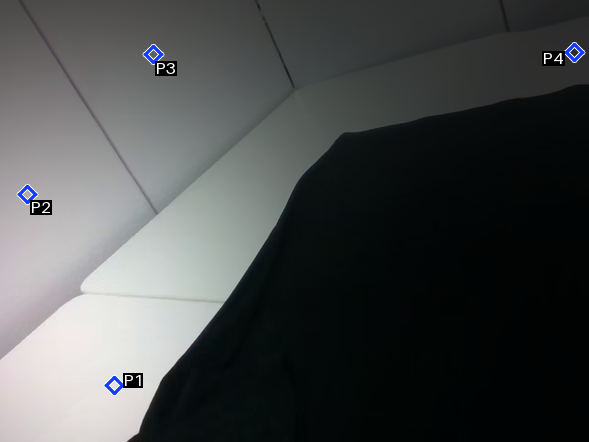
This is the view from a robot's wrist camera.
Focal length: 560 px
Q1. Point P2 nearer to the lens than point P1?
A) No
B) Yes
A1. A) No

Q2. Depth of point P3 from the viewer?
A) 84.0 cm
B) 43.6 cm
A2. A) 84.0 cm

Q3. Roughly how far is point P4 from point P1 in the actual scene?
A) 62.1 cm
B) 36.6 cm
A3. A) 62.1 cm

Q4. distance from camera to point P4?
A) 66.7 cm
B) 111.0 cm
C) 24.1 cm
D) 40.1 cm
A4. A) 66.7 cm

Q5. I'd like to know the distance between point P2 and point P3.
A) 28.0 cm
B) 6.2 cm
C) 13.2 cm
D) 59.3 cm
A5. A) 28.0 cm

